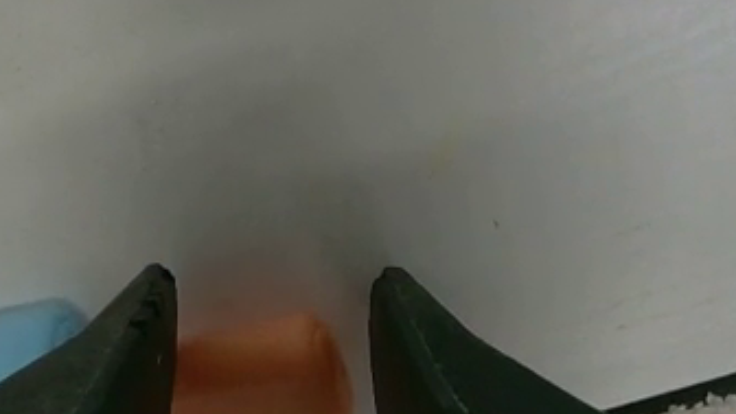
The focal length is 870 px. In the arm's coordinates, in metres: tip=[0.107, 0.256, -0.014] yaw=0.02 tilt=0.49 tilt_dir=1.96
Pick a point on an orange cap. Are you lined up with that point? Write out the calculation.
Orange cap: at (261, 386)
Spot straight below the gripper: (275, 281)
Offset right in the image ≈ 0.000 m
Offset up in the image ≈ -0.015 m
Image right, in the arm's axes = (cos(yaw), sin(yaw)) = (cos(0.02), sin(0.02)) = (1.000, 0.020)
Image up, in the arm's axes = (-sin(yaw), cos(yaw)) = (-0.020, 1.000)
Move = offset right × image right + offset up × image up = 0.000 × (1.000, 0.020) + (-0.015) × (-0.020, 1.000) = (0.000, -0.015) m
Target = tip + move = (0.107, 0.256) + (0.000, -0.015) = (0.107, 0.241) m
Distance to move = √(0.000² + (-0.015)²) = 0.015 m
Lined up (within 0.02 m)? 0.015 < 0.02, so yes
